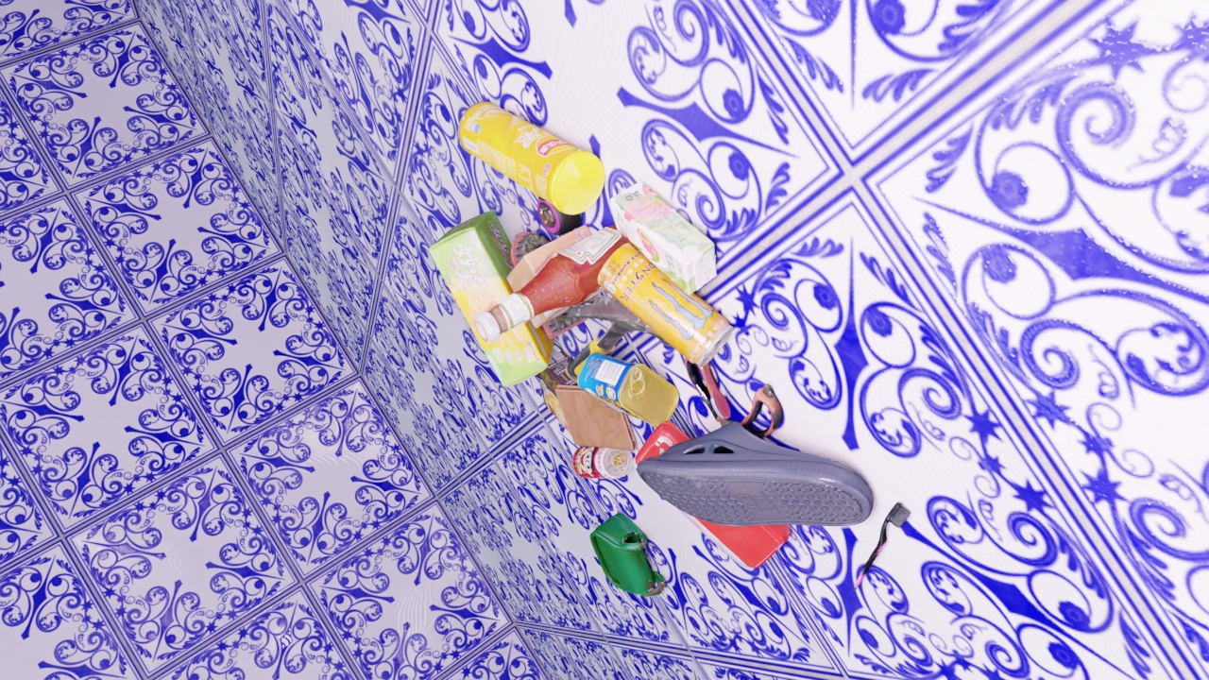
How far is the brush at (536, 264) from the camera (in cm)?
117.3
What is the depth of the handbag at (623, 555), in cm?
146.0
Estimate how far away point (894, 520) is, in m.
0.867
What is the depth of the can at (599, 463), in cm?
134.8
